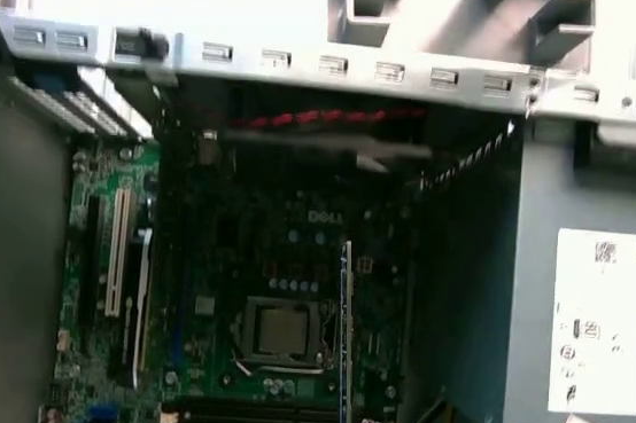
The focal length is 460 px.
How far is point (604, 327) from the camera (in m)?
0.196
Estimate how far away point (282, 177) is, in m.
0.303
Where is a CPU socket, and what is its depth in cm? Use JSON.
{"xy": [281, 327], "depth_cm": 32.3}
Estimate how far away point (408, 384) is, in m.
0.342
